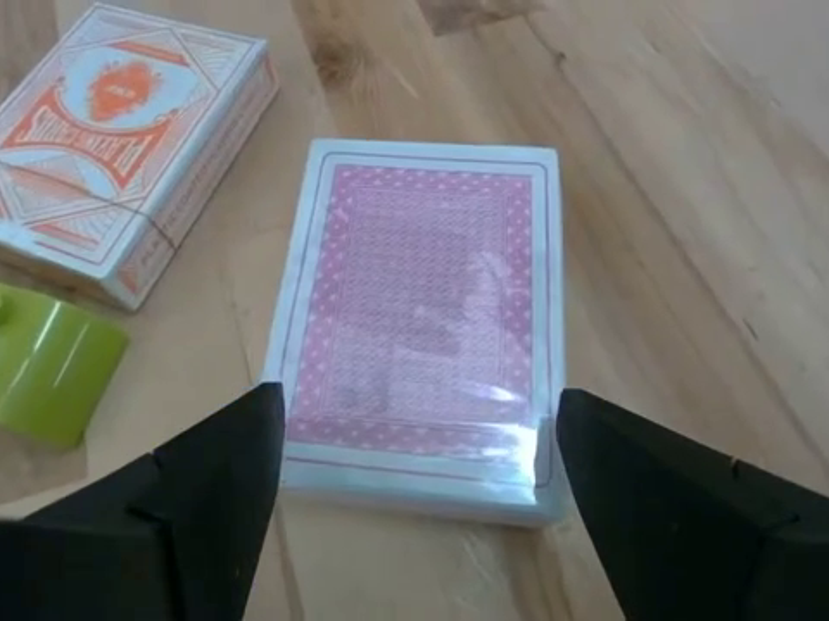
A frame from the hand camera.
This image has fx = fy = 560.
**Question:** If a crop box centered on the orange boxed deck at (101,147) were slid until it was centered on the pink-backed card deck at (418,345), would it slide right or left?
Options: right | left
**Answer:** right

**Question:** Would a block dropped immediately to the image-left of the orange boxed deck at (101,147) crowd the space between the orange boxed deck at (101,147) and the pink-backed card deck at (418,345)?
Options: yes | no
**Answer:** no

